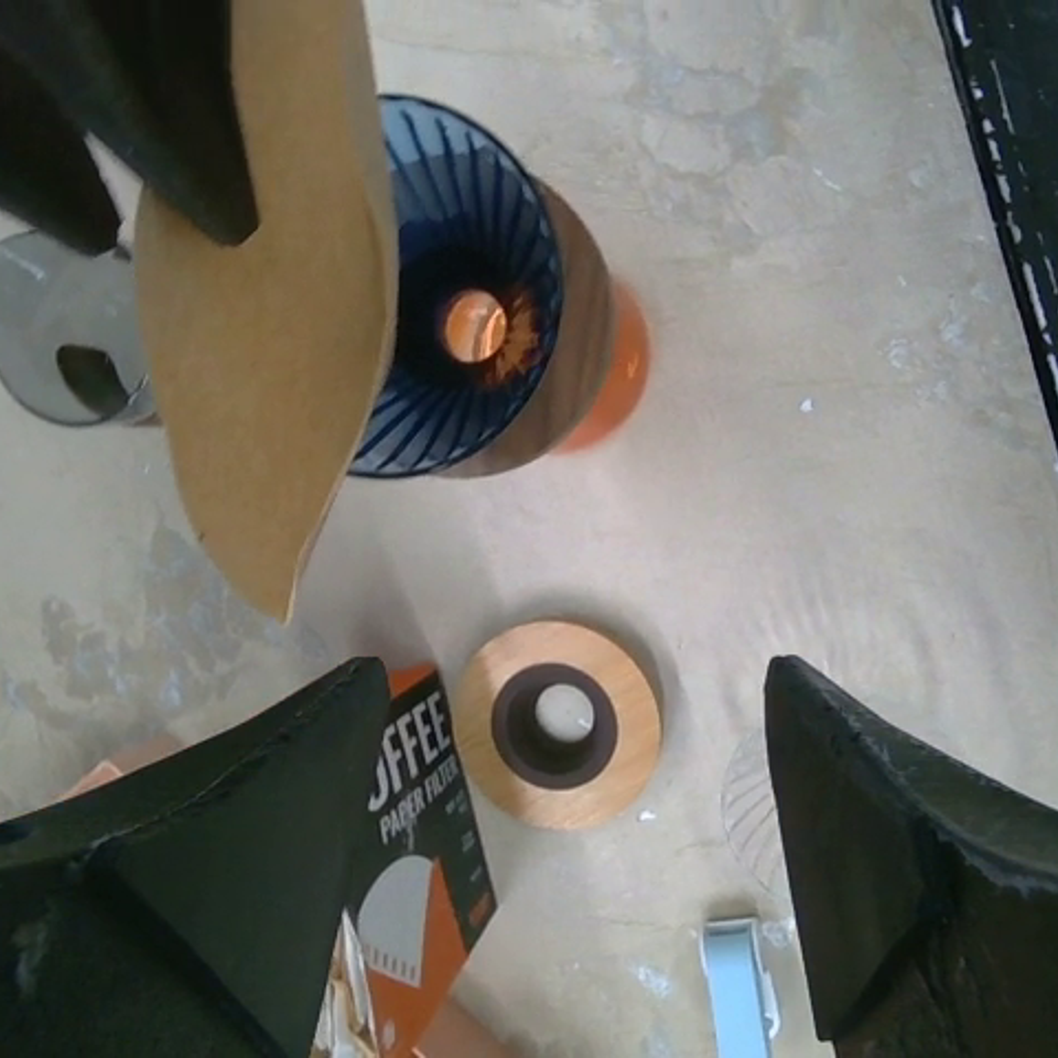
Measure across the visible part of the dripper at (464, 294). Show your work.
True size ~ 8.4 cm
Edges: (451, 466), (477, 123)
Apparent size = sqrt((477 - 451)**2 + (466 - 123)**2) = 344 px
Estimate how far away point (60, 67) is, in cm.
11.9
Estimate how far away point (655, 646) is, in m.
0.414
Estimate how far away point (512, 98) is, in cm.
39.8
